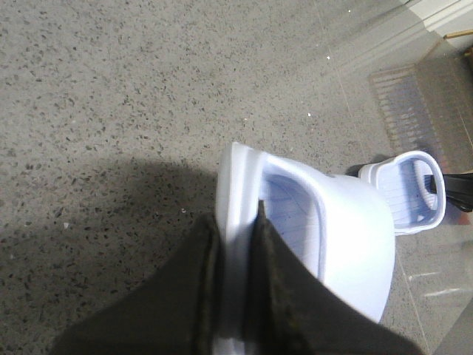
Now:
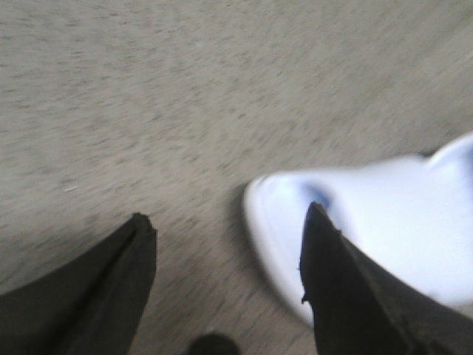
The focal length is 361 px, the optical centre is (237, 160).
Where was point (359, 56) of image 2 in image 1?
[297, 60]
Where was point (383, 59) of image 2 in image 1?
[313, 66]
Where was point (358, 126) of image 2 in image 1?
[295, 127]
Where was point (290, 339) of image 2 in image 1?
hidden
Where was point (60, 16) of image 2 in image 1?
out of view
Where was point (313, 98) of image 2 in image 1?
[263, 96]
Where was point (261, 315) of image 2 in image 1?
hidden
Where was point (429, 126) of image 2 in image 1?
[342, 131]
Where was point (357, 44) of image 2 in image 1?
[296, 48]
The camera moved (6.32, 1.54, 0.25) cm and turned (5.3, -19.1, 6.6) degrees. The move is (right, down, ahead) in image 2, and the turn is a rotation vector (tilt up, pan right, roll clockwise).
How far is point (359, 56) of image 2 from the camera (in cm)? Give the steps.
Match in image 1: (297, 60)
Lens distortion: small
With the camera's turn undone = (297, 60) rotated by (-5.3, 19.1, -6.6) degrees = (418, 72)
Shift in x = 418 - 359 = 59 px
Pixels from centre = 418 - 237 = 181 px
Depth = (focal length * move right - pixels from centre * move ahead) / shift = (361 * 6.32 - 181 * 0.25) / 59 = (2281.52 - 45.25) / 59 = 2236.27 / 59 = 37.9 cm
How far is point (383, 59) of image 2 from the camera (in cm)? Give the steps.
Match in image 1: (313, 66)
Lens distortion: small
With the camera's turn undone = (313, 66) rotated by (-5.3, 19.1, -6.6) degrees = (439, 75)
Shift in x = 439 - 383 = 56 px
Pixels from centre = 439 - 237 = 202 px
Depth = (focal length * move right - pixels from centre * move ahead) / shift = (361 * 6.32 - 202 * 0.25) / 56 = (2281.52 - 50.5) / 56 = 2231.02 / 56 = 39.8 cm
